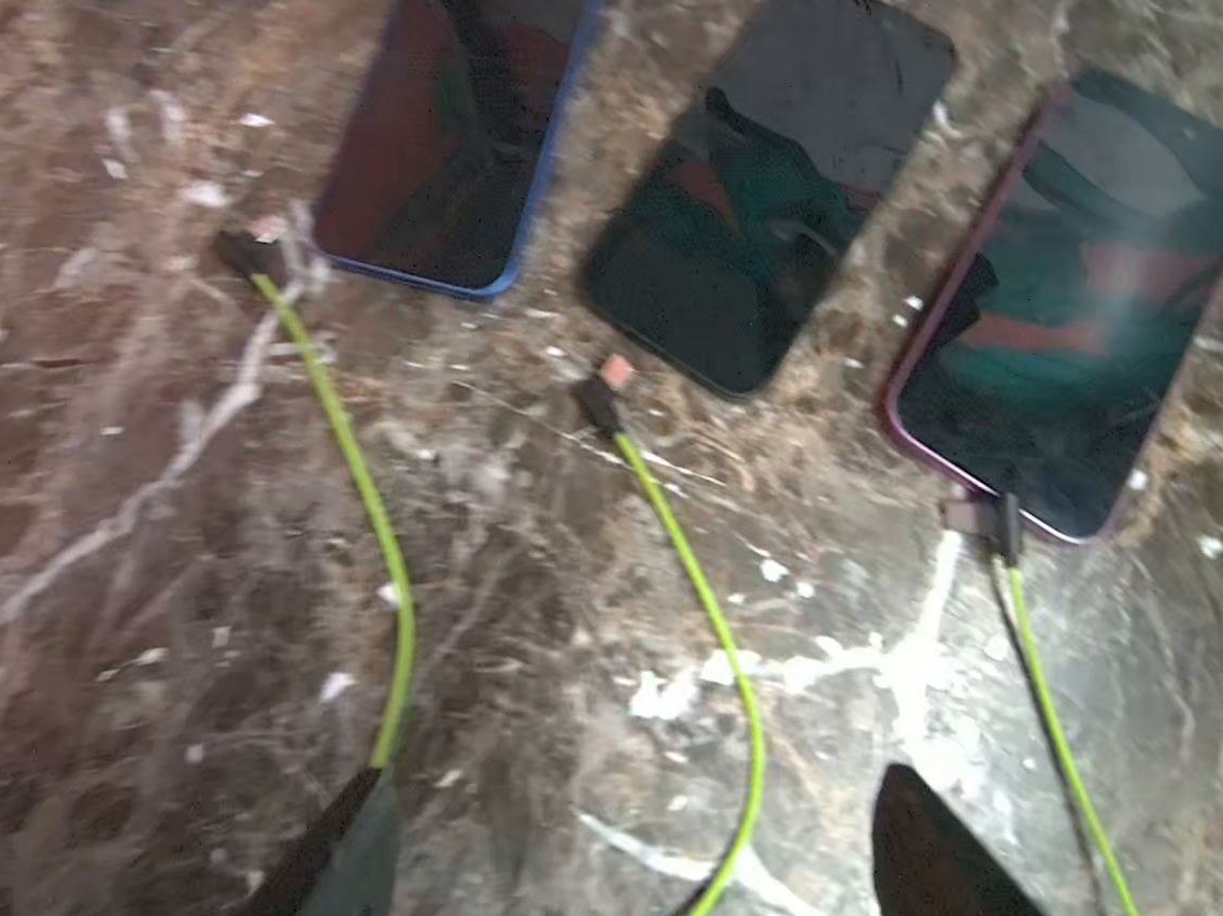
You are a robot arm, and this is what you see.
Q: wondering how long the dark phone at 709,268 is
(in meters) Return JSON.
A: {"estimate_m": 0.145}
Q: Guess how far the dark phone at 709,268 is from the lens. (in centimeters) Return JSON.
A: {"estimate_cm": 23.4}
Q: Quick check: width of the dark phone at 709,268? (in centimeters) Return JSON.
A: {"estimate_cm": 7.0}
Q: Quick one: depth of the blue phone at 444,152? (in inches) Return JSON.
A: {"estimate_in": 9.7}
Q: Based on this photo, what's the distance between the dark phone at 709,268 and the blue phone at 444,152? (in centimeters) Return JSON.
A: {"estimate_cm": 9.7}
